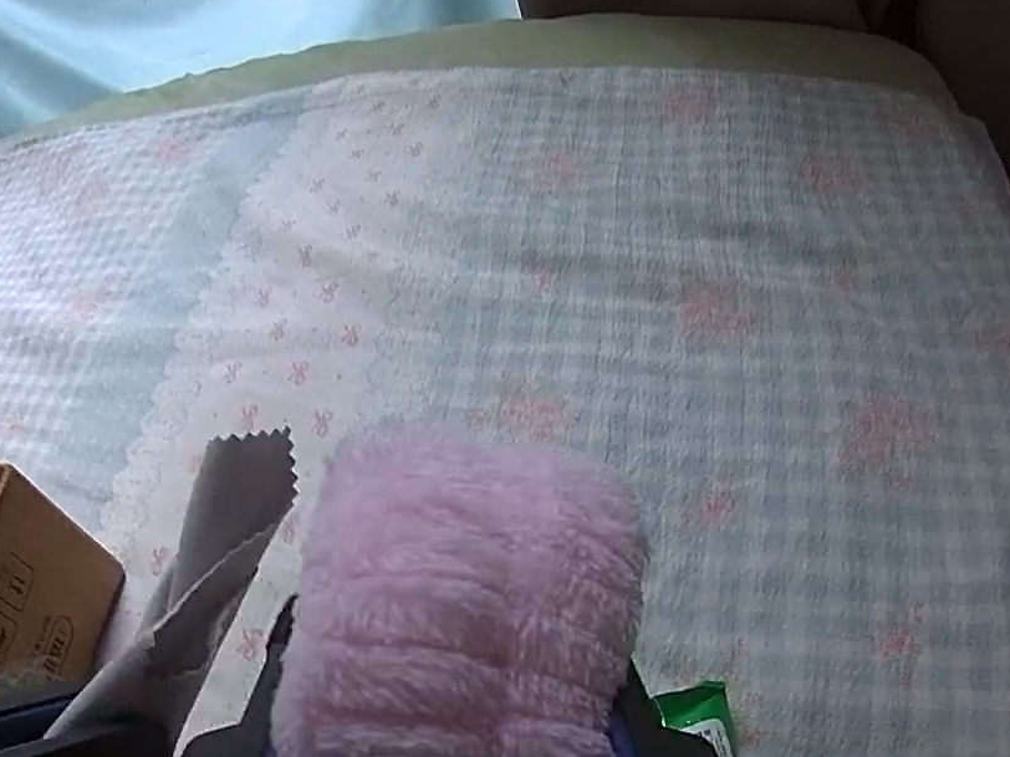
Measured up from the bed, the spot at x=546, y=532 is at 199 millimetres.
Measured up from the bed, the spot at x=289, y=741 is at 204 millimetres.
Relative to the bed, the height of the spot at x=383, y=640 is 207 millimetres.
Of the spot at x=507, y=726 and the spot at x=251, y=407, the spot at x=507, y=726 is higher.
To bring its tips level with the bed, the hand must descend 164 millimetres.
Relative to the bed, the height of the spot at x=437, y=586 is 206 millimetres.
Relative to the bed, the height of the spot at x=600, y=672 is 193 millimetres.
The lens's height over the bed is 289 millimetres.
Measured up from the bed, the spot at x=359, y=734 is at 205 millimetres.
